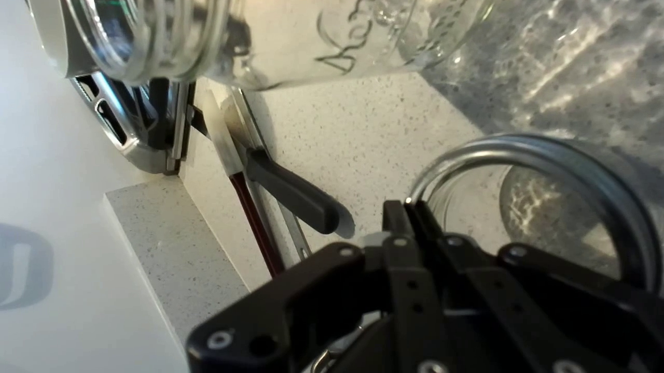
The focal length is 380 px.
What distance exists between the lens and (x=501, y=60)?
0.649 feet

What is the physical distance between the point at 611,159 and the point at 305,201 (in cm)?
21.5

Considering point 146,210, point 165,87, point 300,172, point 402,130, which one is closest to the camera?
point 402,130

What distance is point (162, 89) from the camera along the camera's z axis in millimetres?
452

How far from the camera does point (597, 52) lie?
167 mm

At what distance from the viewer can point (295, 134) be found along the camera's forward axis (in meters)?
0.343

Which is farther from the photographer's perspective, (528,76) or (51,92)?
(51,92)

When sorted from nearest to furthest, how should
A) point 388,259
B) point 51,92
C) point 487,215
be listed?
point 388,259
point 487,215
point 51,92

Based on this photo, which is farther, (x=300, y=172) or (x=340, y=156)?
(x=300, y=172)

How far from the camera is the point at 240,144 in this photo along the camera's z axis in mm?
395

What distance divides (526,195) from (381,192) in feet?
0.348

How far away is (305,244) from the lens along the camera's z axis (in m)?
0.381

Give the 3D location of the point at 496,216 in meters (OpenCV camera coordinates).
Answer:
(0.095, 0.017, 0.223)

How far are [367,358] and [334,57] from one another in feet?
0.338

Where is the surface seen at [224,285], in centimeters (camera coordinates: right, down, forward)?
(-14.6, 13.1, 50.8)

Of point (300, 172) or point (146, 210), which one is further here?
point (146, 210)

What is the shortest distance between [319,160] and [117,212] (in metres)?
0.346

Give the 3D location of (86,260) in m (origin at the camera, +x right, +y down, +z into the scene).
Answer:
(-0.312, 0.092, 0.480)

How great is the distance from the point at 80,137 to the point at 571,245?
65.5cm

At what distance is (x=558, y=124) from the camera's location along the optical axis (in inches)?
7.35

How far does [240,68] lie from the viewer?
124mm

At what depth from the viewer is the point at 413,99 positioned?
24.3 cm

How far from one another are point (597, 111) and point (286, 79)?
14.2 centimetres
